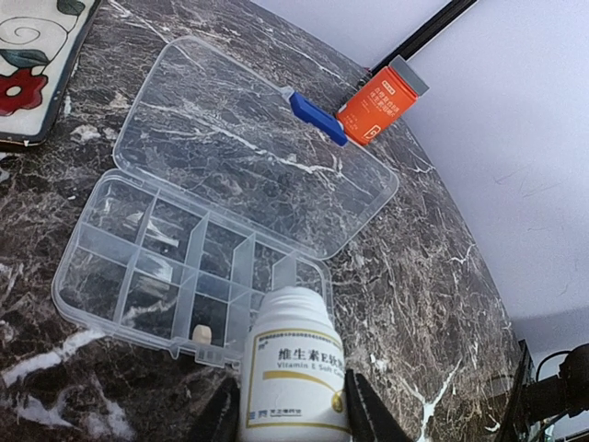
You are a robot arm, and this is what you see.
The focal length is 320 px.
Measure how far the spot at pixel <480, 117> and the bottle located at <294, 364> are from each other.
A straight line from the spot at pixel <480, 117> to the bottle located at <294, 364> would be 70 centimetres long.
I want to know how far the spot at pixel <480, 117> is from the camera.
The camera sees the spot at pixel <480, 117> at a depth of 57 centimetres.
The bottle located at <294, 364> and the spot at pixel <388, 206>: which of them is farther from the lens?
Between the bottle located at <294, 364> and the spot at pixel <388, 206>, the greater distance from the camera belongs to the spot at pixel <388, 206>.
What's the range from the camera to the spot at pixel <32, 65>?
The distance from the camera to the spot at pixel <32, 65> is 11 centimetres.
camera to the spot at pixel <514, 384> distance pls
The estimated depth of the spot at pixel <514, 384> from the camera is 35 centimetres.
